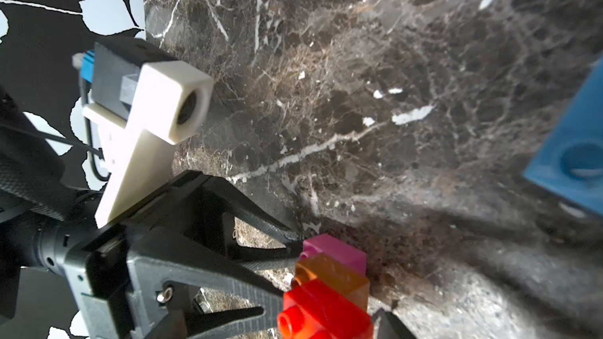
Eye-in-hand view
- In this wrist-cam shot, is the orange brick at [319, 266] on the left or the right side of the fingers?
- Right.
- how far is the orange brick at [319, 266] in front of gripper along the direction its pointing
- Approximately 3.3 centimetres.
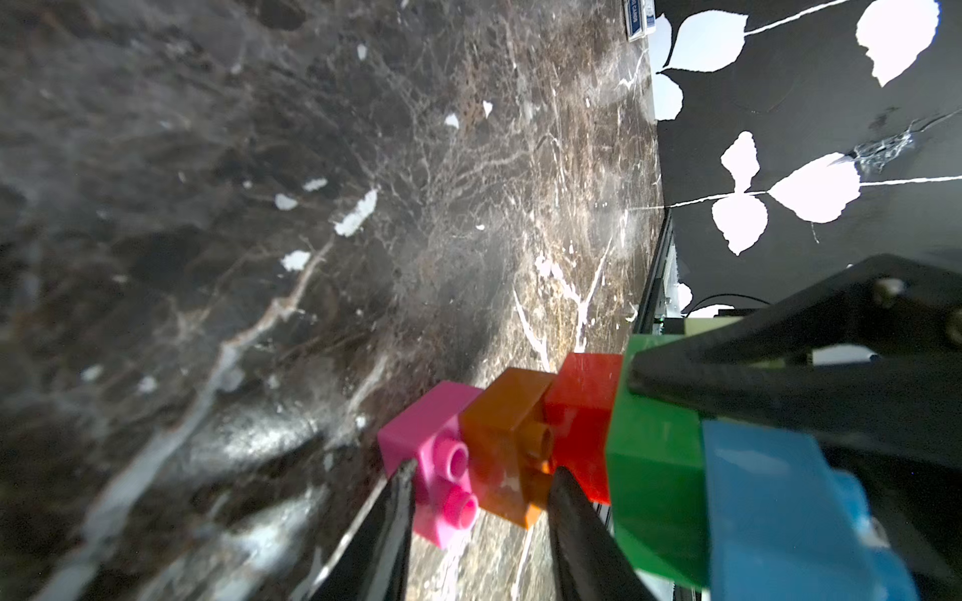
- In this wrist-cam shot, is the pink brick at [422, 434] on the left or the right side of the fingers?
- Left.
